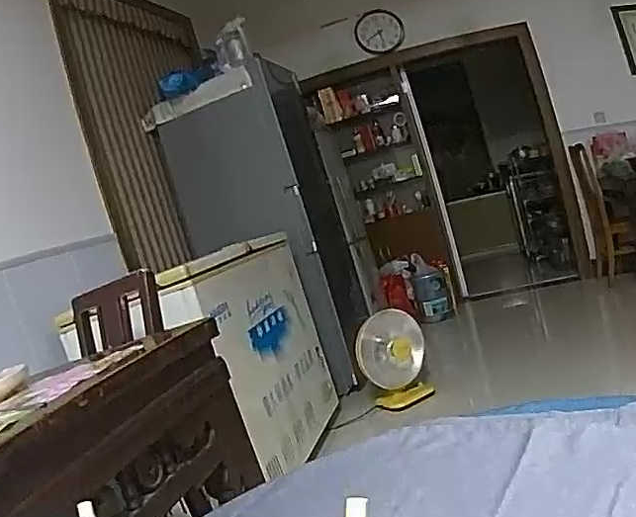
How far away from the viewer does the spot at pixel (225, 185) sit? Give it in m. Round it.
3.01
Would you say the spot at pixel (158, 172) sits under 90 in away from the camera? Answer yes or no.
No
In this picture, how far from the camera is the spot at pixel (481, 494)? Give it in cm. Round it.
56
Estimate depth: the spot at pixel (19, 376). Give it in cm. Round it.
94
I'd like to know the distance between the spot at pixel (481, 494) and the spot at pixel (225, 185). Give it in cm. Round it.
260
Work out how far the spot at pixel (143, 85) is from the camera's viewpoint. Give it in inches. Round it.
125
